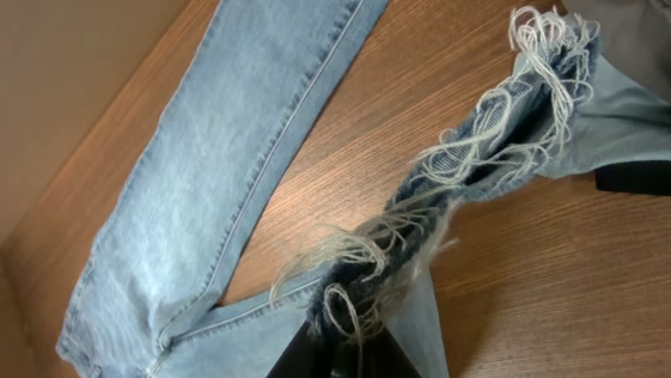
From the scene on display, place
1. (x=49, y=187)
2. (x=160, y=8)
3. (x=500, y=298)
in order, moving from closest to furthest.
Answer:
(x=500, y=298) → (x=160, y=8) → (x=49, y=187)

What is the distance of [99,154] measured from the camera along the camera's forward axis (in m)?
0.569

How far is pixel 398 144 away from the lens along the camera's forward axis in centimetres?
31.8

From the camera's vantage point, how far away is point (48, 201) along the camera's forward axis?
2.243 ft

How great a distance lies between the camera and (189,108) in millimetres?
448

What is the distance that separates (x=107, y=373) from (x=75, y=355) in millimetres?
105

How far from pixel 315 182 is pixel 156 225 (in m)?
0.271

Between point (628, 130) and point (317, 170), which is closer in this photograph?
point (628, 130)

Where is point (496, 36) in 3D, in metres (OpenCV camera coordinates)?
(0.113, -0.107, 0.267)

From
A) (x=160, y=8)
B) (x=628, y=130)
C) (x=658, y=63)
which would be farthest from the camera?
(x=160, y=8)

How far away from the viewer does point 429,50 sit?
0.293 m

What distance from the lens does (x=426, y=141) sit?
0.306m

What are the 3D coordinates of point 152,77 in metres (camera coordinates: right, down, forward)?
(-0.224, -0.137, 0.476)

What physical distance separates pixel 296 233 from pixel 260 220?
0.159 feet

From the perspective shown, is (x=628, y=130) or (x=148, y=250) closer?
(x=628, y=130)

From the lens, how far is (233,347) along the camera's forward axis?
0.459 m

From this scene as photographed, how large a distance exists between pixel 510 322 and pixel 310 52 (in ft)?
0.917

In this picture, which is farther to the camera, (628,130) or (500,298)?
(500,298)

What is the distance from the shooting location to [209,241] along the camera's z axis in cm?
46.4

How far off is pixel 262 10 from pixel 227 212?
21.6 cm

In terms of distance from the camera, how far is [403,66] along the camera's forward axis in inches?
12.05

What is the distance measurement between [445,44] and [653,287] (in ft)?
0.698

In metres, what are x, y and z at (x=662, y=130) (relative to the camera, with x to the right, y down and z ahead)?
(0.177, -0.031, 0.204)
